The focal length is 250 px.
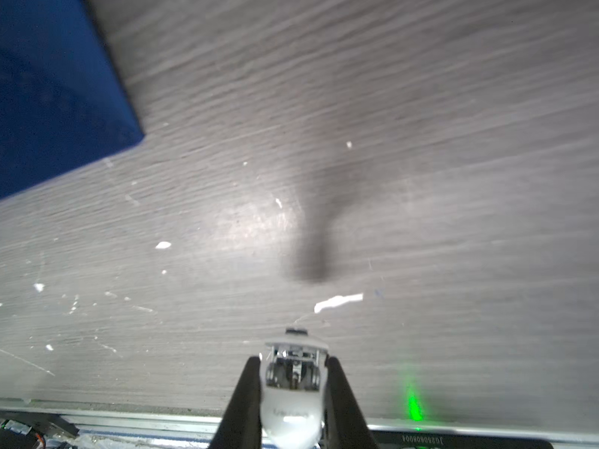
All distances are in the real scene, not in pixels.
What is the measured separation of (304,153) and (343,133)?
0.018 metres

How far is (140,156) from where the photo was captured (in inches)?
4.67

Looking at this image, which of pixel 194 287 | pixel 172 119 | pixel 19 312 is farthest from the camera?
pixel 19 312

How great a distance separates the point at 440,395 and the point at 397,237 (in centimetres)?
15.5

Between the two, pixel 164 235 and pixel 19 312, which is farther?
pixel 19 312

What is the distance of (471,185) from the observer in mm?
104

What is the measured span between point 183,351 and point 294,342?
0.577ft

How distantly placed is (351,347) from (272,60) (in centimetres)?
16.7

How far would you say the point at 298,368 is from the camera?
8.0 cm

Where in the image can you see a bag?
[30,97]

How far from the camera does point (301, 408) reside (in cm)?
7.0

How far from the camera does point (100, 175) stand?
0.128 meters

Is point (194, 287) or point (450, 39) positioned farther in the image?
point (194, 287)

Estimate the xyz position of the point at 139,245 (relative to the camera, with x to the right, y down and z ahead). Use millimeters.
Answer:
(-96, 12, 151)

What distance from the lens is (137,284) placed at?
172 mm

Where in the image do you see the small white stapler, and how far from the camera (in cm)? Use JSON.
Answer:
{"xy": [292, 412], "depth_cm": 6.9}

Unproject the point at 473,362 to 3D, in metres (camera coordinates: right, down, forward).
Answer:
(0.116, 0.086, 0.166)

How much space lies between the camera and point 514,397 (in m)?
0.182

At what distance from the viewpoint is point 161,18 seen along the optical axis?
0.089m
